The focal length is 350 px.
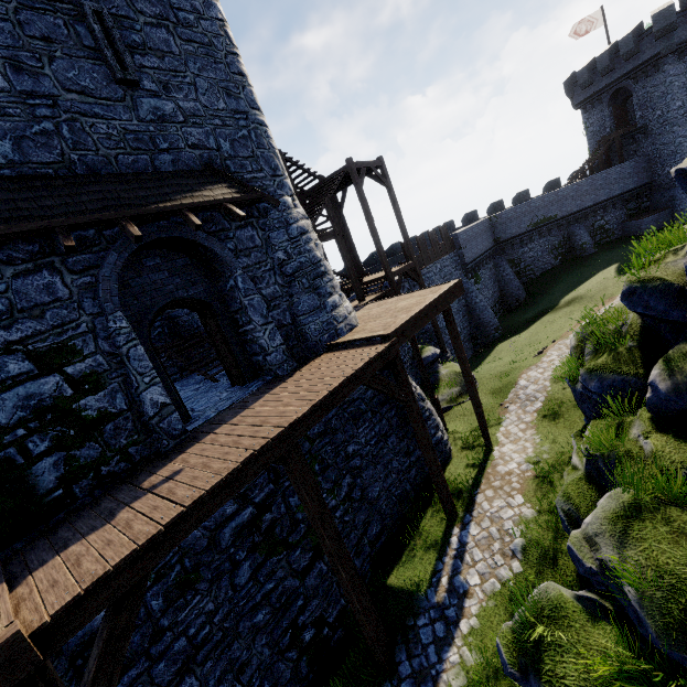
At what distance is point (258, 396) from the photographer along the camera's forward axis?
28.4ft

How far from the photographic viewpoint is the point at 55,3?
7061 millimetres

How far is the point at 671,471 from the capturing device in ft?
18.6

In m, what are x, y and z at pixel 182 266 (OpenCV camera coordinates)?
(-4.13, -1.99, 9.10)

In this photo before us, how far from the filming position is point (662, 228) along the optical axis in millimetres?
32508

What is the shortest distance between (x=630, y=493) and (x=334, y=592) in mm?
6827

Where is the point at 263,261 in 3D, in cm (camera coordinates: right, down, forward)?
(-225, -229, 990)

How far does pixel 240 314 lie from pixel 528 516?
30.4ft

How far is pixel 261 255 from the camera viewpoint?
9.90 metres

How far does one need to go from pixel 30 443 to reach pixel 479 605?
947 cm

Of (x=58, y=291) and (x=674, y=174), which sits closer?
(x=58, y=291)

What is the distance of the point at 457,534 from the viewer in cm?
974

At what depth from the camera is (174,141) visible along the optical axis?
27.8 ft

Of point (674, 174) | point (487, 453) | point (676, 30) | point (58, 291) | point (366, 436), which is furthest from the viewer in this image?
point (676, 30)

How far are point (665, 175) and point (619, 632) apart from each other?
43142 mm

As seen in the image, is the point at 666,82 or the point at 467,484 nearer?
the point at 467,484

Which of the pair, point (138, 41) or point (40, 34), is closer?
point (40, 34)

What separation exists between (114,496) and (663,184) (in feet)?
155

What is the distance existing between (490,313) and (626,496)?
2382cm

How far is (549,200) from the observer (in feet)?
109

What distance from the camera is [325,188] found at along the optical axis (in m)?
17.7

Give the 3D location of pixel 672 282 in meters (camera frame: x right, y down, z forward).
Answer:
(6.97, -1.29, 7.42)

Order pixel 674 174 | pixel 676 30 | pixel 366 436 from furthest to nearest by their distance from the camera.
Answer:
pixel 676 30 > pixel 366 436 > pixel 674 174
